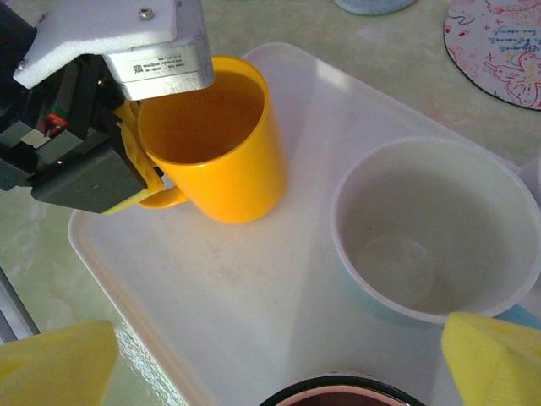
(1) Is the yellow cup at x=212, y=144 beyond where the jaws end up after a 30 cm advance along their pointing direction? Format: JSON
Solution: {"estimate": false}
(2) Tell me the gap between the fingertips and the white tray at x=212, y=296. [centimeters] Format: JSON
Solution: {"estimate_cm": 16.1}
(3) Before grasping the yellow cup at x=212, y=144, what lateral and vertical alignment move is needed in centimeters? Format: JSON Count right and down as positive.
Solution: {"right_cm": -5.2, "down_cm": -0.3}
